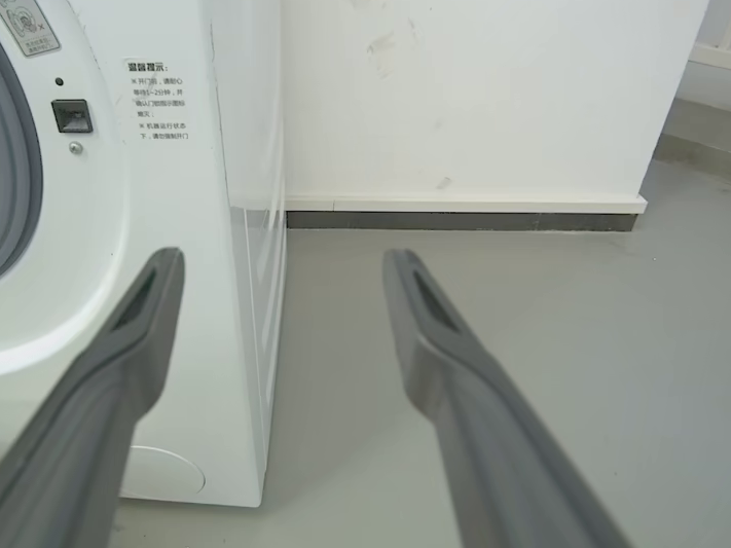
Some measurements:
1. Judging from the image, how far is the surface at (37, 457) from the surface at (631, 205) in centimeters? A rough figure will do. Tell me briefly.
~116 cm
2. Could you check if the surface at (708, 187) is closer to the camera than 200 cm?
yes
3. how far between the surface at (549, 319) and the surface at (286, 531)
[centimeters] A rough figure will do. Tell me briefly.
Best guess: 54 cm.
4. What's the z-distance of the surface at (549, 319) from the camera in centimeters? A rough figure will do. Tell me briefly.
The camera is 90 cm from the surface at (549, 319).
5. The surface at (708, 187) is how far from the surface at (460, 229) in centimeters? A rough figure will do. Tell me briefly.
62 cm or so.
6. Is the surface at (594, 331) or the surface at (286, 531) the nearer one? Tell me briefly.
The surface at (286, 531) is the nearer one.
